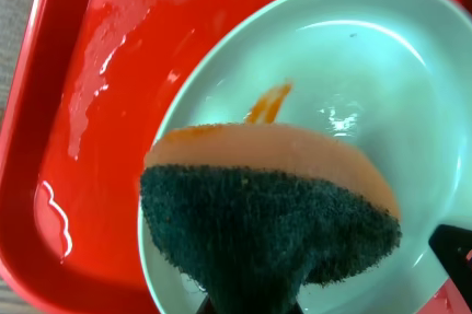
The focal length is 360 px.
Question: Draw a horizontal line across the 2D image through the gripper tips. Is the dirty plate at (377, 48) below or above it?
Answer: above

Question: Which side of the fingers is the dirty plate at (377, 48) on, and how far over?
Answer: right by 0.057 metres

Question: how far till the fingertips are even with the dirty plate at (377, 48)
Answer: 0.099 metres

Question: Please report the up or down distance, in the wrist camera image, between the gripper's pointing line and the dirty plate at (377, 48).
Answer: up by 0.050 metres

